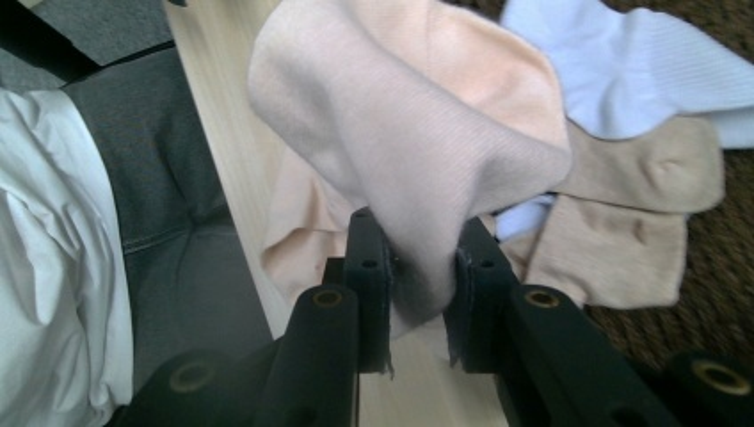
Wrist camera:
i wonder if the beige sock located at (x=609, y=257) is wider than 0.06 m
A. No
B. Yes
B
